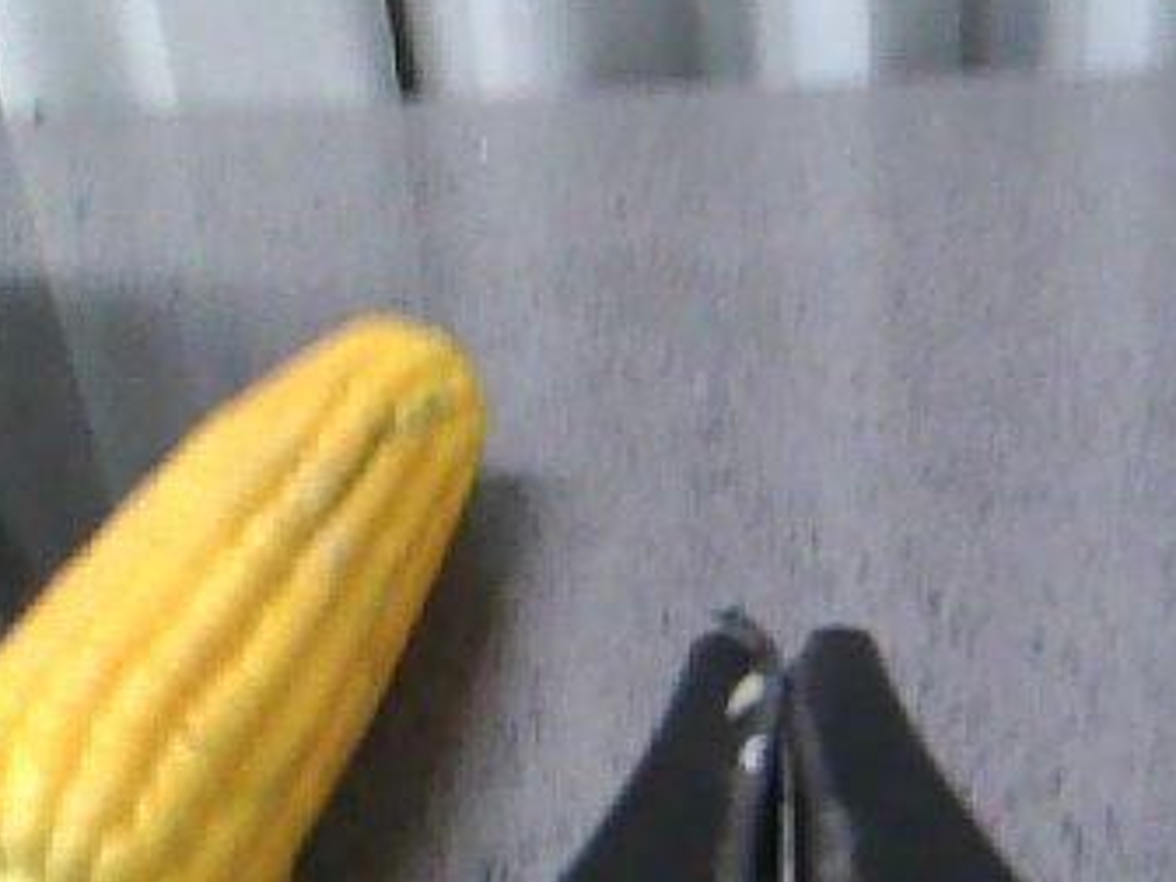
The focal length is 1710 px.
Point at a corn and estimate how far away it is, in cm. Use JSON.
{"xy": [78, 848], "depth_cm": 19.5}
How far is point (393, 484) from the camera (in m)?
0.28
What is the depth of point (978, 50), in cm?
66.7
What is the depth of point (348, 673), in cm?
24.4
